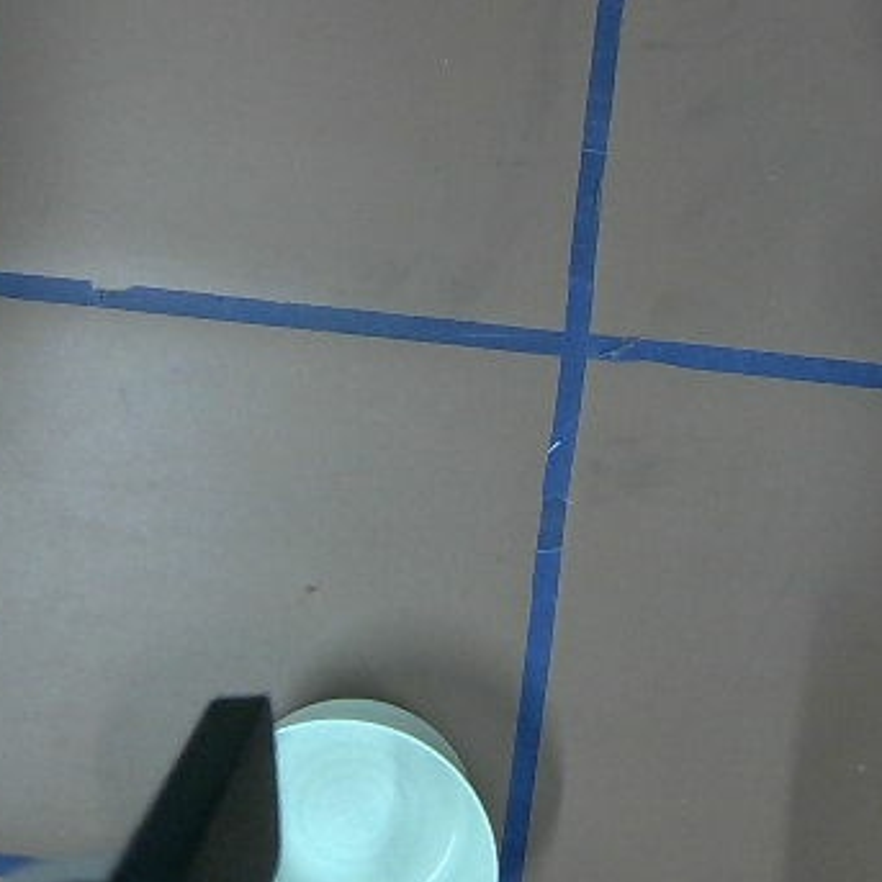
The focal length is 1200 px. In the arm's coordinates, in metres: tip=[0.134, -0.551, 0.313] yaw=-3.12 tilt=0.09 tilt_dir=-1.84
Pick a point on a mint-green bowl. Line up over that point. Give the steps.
Mint-green bowl: pixel (371, 813)
Spot straight below the gripper: (556, 411)
Gap right in the image ≈ -0.080 m
Gap up in the image ≈ -0.163 m
Image right, in the arm's axes = (cos(yaw), sin(yaw)) = (cos(-3.12), sin(-3.12)) = (-1.000, -0.022)
Image up, in the arm's axes = (-sin(yaw), cos(yaw)) = (0.022, -1.000)
Move = gap right × image right + gap up × image up = -0.080 × (-1.000, -0.022) + (-0.163) × (0.022, -1.000) = (0.076, 0.165) m
New position = tip + move = (0.134, -0.551) + (0.076, 0.165) = (0.210, -0.386) m
Length of the move = √(0.076² + 0.165²) = 0.182 m
Lined up to begin with (within 0.02 m)? 0.182 ≥ 0.02, so no
